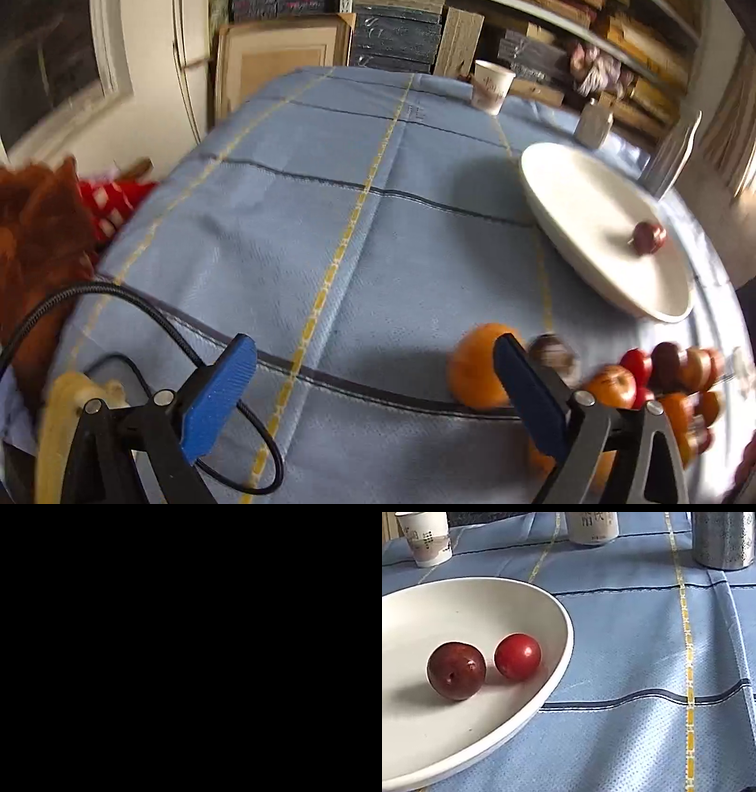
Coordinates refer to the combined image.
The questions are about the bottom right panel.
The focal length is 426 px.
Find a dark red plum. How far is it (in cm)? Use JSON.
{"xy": [456, 671], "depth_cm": 26.7}
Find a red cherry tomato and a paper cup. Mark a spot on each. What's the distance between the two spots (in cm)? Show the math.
Red cherry tomato: pixel (518, 656), depth ≈ 28.0 cm
Paper cup: pixel (424, 531), depth ≈ 52.1 cm
Offset across the image ≈ 23.5 cm
Depth offset = 52.1 - 28.0 = 24.1 cm
Distance = √(offset across the image² + depth offset²) = √(23.5² + 24.1²) = 33.7 cm
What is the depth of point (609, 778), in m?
0.217
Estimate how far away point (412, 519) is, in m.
0.508
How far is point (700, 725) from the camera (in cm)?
24.4
